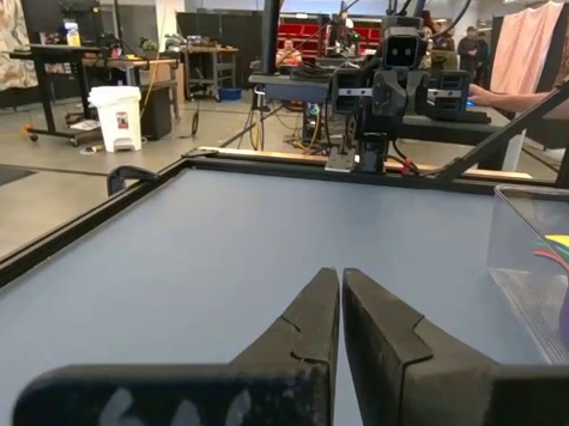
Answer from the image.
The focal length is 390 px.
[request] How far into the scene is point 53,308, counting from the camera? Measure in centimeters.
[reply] 36.9 centimeters
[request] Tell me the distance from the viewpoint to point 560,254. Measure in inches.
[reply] 11.7 inches
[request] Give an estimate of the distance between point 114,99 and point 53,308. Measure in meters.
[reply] 3.815 meters
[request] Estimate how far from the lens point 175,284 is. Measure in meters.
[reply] 0.411 meters
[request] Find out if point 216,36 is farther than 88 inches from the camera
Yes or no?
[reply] Yes
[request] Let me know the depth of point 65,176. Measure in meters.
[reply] 3.267 meters
